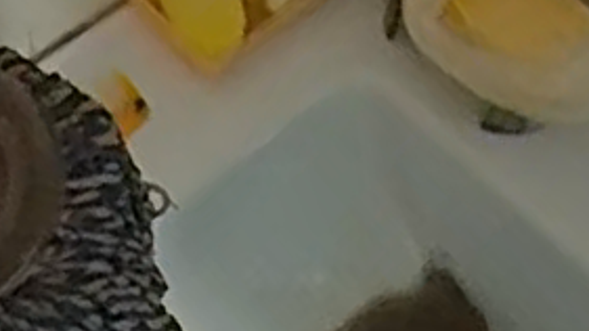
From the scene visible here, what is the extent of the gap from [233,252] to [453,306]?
0.560ft

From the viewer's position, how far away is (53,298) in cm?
38.5

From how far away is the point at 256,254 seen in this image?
2.567ft

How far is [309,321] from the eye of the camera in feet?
2.645

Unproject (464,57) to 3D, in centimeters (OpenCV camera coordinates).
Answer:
(9.6, -6.1, 68.4)

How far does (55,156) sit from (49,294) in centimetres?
4.6

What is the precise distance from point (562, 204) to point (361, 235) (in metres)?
0.140

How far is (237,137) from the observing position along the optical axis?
0.754 meters

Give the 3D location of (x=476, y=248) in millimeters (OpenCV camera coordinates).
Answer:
(127, 58, 838)

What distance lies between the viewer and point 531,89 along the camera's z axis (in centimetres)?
67.6

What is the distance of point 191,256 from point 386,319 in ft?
0.498

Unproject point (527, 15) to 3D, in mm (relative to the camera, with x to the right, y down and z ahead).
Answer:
(141, -91, 737)

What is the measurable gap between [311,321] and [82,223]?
443 millimetres

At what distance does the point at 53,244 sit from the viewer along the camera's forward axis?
0.376 meters

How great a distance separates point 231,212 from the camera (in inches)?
30.14

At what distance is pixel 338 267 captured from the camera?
81.5 centimetres

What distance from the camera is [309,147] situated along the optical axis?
785 millimetres
